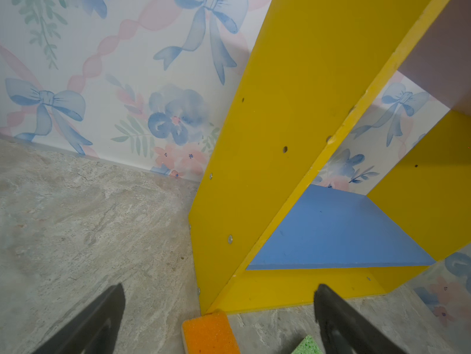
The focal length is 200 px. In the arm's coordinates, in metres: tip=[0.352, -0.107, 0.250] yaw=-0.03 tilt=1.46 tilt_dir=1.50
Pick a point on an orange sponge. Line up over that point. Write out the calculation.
Orange sponge: at (208, 337)
Going straight down, the gripper lands: below the picture
Error right in the picture ≈ 0.068 m
Error up in the picture ≈ 0.068 m
Picture right, in the arm's axes = (cos(yaw), sin(yaw)) = (cos(-0.03), sin(-0.03)) = (1.000, -0.030)
Picture up, in the arm's axes = (-sin(yaw), cos(yaw)) = (0.030, 1.000)
Move = error right × picture right + error up × picture up = 0.068 × (1.000, -0.030) + 0.068 × (0.030, 1.000) = (0.070, 0.066) m
Goal = tip + move = (0.352, -0.107) + (0.070, 0.066) = (0.422, -0.041) m
Length of the move = √(0.070² + 0.066²) = 0.096 m
Lined up before moving (within 0.02 m)? 0.096 ≥ 0.02, so no
